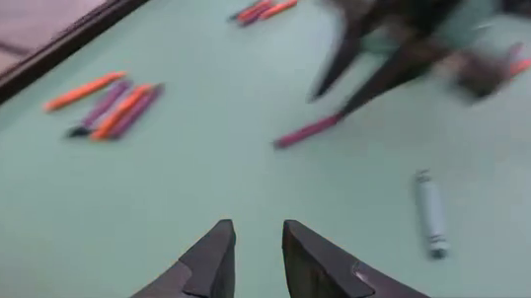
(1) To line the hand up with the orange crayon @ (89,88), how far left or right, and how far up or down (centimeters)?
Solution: Left by 16.9 centimetres, up by 3.1 centimetres.
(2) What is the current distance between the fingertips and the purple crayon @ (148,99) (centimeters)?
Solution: ~28.9 centimetres.
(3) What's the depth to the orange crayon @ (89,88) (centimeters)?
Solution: ~36.0 centimetres.
